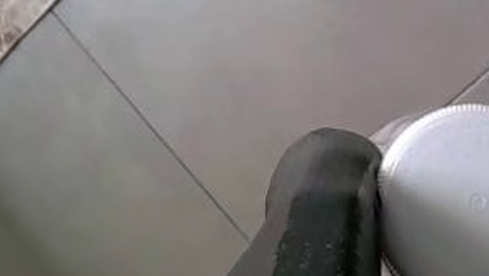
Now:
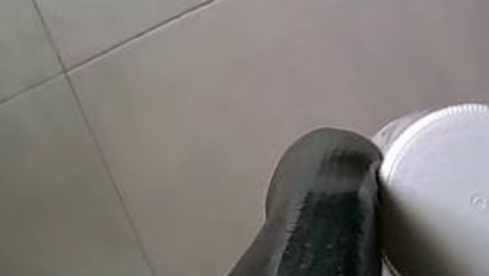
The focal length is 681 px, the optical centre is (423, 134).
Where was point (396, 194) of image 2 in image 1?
moved
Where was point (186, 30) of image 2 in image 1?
hidden
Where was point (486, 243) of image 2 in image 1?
moved
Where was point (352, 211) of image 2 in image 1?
on the gripper
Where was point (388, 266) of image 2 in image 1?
on the gripper
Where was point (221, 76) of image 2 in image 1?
hidden
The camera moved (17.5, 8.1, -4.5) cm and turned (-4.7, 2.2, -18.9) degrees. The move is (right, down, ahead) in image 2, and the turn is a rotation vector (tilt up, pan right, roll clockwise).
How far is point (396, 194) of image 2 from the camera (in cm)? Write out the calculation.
In image 1: it moved, so can't triangulate
Depth by eye: about 8.8 cm
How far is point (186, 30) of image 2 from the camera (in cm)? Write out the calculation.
In image 1: hidden, so can't triangulate
Depth by eye: about 68.7 cm
